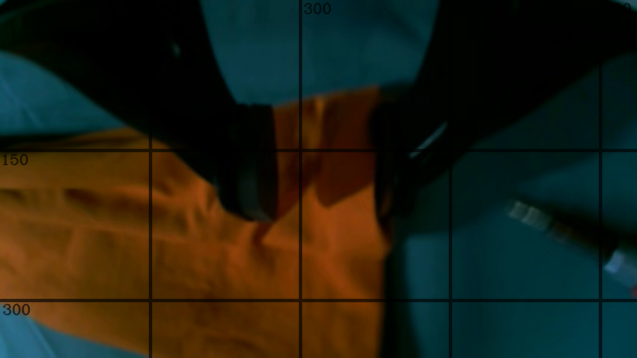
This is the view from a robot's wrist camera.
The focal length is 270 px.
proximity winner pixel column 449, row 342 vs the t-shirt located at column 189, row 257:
Pixel column 449, row 342.
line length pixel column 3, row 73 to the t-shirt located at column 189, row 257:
0.203 meters.
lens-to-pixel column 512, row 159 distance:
0.124 meters.
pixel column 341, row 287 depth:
0.137 meters.
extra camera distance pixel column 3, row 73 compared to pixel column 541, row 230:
0.072 meters.
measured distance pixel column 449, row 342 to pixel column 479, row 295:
0.028 meters.
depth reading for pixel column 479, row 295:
0.129 meters.
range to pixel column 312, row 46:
0.143 meters.
